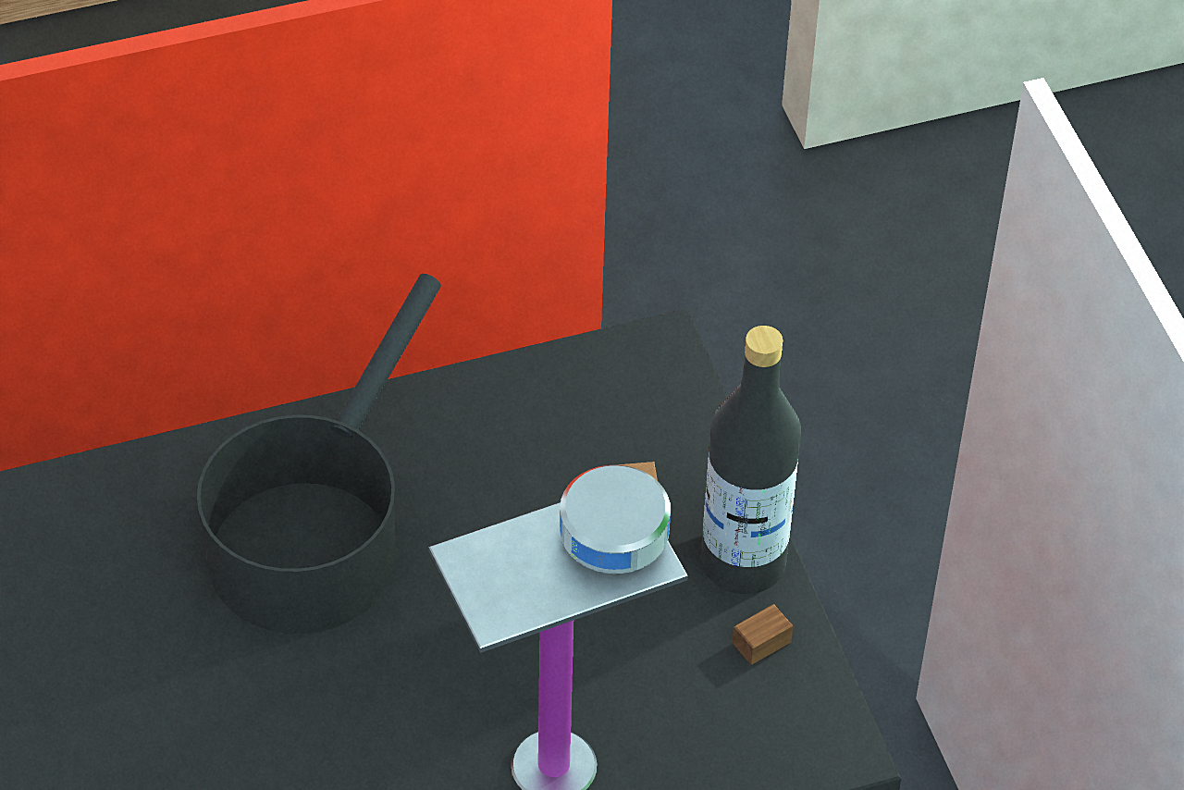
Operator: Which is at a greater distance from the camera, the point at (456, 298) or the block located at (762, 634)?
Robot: the point at (456, 298)
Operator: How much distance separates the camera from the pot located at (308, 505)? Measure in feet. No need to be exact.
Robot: 9ft
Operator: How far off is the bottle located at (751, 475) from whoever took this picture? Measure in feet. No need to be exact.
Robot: 9ft
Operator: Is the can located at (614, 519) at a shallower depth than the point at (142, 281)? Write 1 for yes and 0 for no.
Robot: 1
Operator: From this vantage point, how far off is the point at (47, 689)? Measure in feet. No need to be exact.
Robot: 9ft
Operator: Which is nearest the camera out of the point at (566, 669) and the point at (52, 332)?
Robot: the point at (566, 669)
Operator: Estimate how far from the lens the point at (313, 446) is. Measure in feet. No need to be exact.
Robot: 9ft
